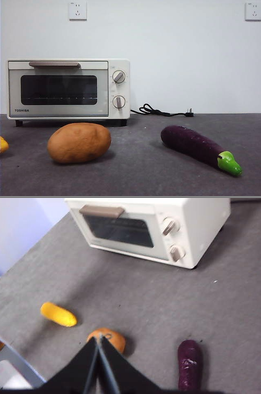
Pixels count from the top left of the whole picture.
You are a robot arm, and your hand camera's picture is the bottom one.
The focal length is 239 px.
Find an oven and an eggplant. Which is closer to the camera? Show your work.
Oven: at (150, 213), depth ~ 51.0 cm
Eggplant: at (189, 362), depth ~ 42.7 cm
Depths: 42.7 < 51.0
Closer to the camera: eggplant
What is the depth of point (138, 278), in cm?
65.9
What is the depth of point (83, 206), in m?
0.63
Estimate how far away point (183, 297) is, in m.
0.56
